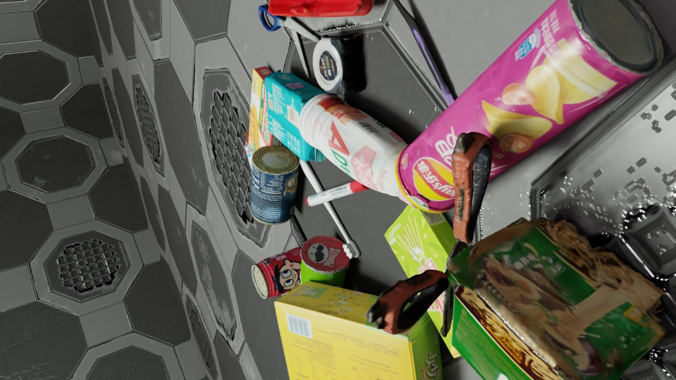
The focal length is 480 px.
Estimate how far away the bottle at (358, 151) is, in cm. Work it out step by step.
Edges: (298, 117), (399, 185)
Physical span parallel to the image plane: about 13.5 cm
Apparent span = sqrt((399 - 298)^2 + (185 - 117)^2) = 122 px
Distance from the camera = focal length * physical span / apparent span = 480 * 13.5 / 122 = 53.1 cm
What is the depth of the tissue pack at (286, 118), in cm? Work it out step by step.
Edges: (294, 74), (294, 153)
Physical span parallel to the image plane: about 11.0 cm
Apparent span = 153 - 74 = 79 px
Distance from the camera = focal length * physical span / apparent span = 480 * 11.0 / 79 = 66.8 cm
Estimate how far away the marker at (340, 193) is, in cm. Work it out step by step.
Edges: (305, 202), (362, 184)
Physical span parallel to the image plane: about 8.0 cm
Apparent span = sqrt((362 - 305)^2 + (202 - 184)^2) = 60 px
Distance from the camera = focal length * physical span / apparent span = 480 * 8.0 / 60 = 64.0 cm
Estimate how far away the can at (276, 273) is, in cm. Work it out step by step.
Edges: (251, 278), (301, 259)
Physical span parallel to the image plane: about 9.1 cm
Apparent span = sqrt((301 - 251)^2 + (278 - 259)^2) = 53 px
Distance from the camera = focal length * physical span / apparent span = 480 * 9.1 / 53 = 82.4 cm
